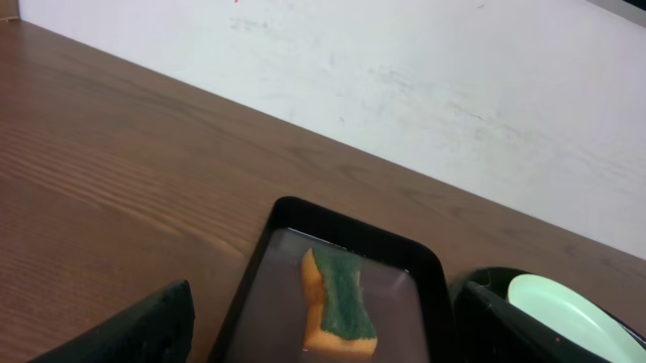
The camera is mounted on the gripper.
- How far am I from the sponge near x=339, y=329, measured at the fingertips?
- 173 millimeters
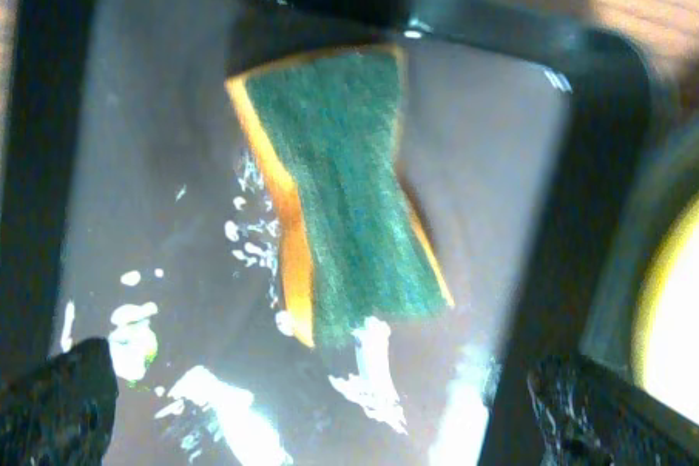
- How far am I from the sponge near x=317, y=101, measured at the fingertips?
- 82 millimeters
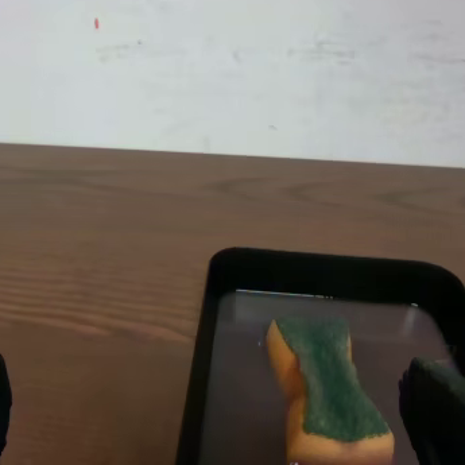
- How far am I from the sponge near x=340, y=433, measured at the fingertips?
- 170 millimeters
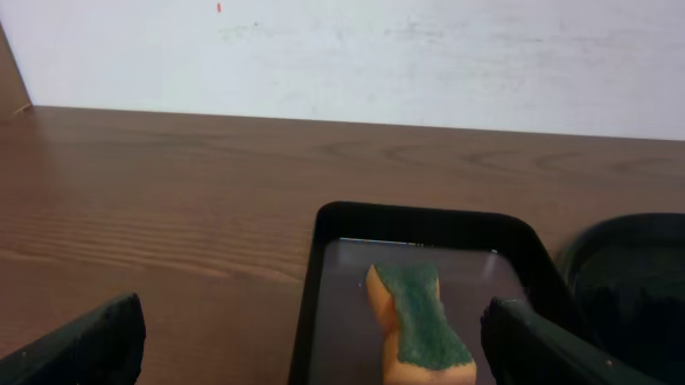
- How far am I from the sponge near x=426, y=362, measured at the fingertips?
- 169 millimeters
